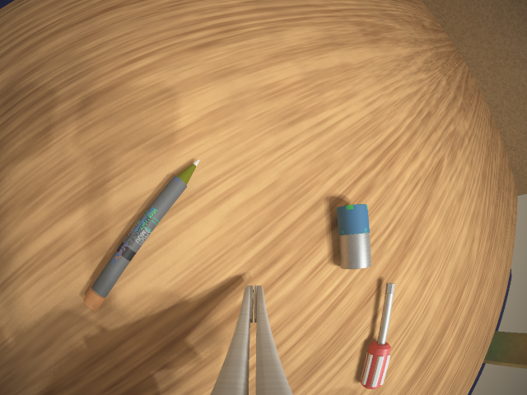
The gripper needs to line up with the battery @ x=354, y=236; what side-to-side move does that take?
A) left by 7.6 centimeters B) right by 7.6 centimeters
B
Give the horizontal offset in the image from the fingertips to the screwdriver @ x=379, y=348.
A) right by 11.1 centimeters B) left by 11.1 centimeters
A
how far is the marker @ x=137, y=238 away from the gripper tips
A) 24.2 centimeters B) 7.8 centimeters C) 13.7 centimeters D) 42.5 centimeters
B
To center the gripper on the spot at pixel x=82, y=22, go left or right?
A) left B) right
A
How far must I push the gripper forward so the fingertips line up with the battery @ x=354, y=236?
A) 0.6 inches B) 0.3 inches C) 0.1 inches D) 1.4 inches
D
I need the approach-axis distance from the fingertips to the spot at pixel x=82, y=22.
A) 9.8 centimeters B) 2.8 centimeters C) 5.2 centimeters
A
